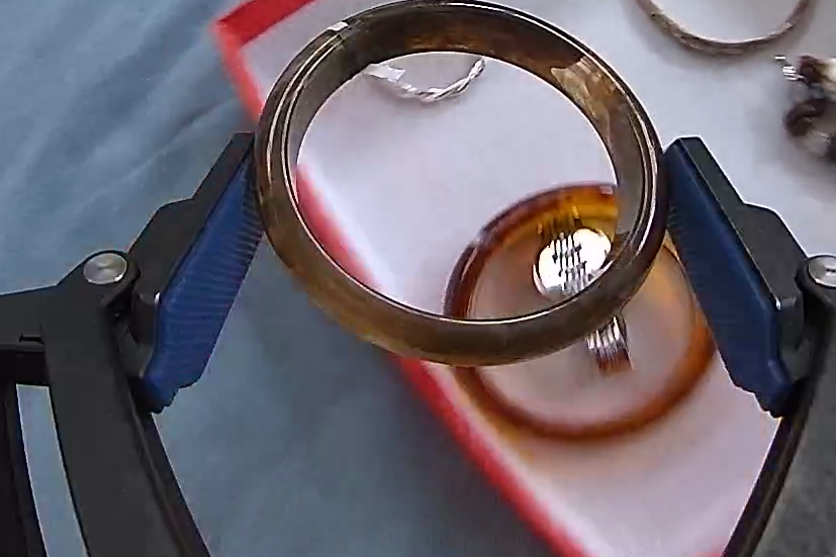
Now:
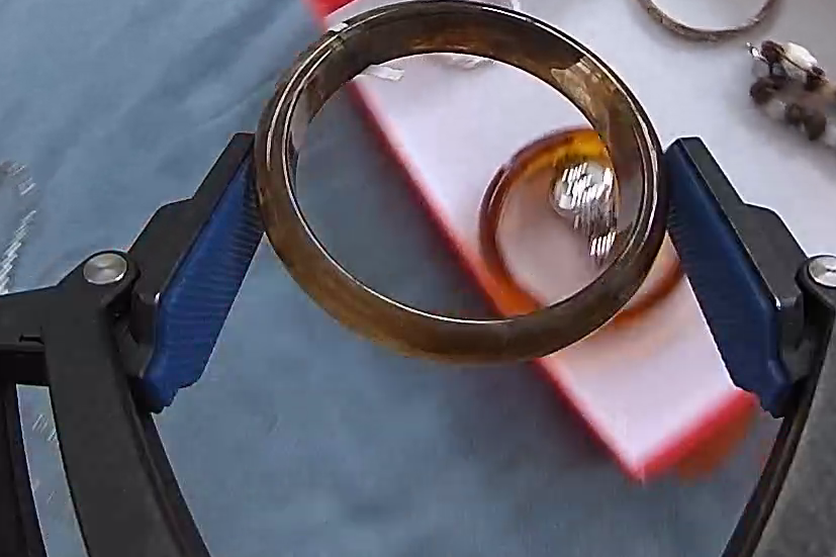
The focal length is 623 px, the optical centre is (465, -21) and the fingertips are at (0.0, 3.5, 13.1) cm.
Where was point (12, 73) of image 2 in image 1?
out of view
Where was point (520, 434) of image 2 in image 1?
out of view
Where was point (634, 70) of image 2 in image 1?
[636, 77]
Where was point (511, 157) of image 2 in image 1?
[483, 229]
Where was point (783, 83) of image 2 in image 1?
[825, 108]
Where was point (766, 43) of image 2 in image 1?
[803, 59]
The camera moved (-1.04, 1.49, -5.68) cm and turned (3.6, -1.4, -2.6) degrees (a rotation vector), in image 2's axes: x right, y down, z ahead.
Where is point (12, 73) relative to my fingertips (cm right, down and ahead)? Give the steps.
Match in image 1: out of view, so can't triangulate
Depth ≈ 24.6 cm
Right of the camera ≈ -22.4 cm
Down from the camera ≈ 4.7 cm
Offset = (right, down, depth) - fingertips = (-22.4, 4.7, 24.6) - (0.0, 3.5, 13.1) = (-22.4, 1.2, 11.5) cm
Between the fingers? no
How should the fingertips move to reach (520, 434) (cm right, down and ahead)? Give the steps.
Match in image 1: out of view, so can't triangulate
Depth ≈ 15.5 cm
Right of the camera ≈ 1.7 cm
Down from the camera ≈ 14.1 cm
Offset = (right, down, depth) - fingertips = (1.7, 14.1, 15.5) - (0.0, 3.5, 13.1) = (1.7, 10.6, 2.4) cm
Between the fingers? no
